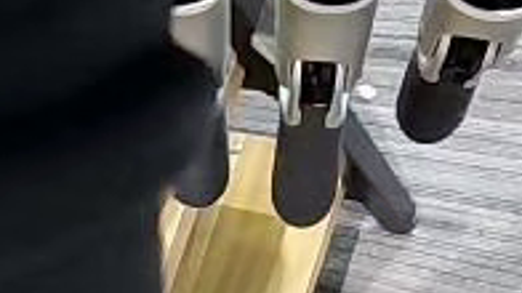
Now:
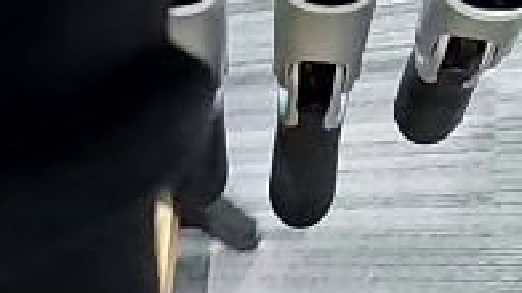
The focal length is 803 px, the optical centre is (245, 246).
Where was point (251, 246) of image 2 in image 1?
[401, 231]
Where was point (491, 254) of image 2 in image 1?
out of view
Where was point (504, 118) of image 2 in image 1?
out of view
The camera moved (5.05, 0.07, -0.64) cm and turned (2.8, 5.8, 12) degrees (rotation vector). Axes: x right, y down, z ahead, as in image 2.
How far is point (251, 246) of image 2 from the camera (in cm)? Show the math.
In image 1: (401, 231)
Lens distortion: small
Corrected for the turn = (401, 231) rotated by (-2.8, -5.8, -12) degrees = (316, 247)
Parallax in x = 316 - 251 = 65 px
Pixels from centre = 316 - 245 = 71 px
Depth = (focal length * move right - pixels from centre * move ahead) / parallax = (803 * 5.05 - 71 * (-0.64)) / 65 = (4055.15 - (-45.44)) / 65 = 4100.59 / 65 = 63.1 cm
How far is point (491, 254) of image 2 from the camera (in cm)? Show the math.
In image 1: out of view, so can't triangulate
Depth ~ 55.9 cm
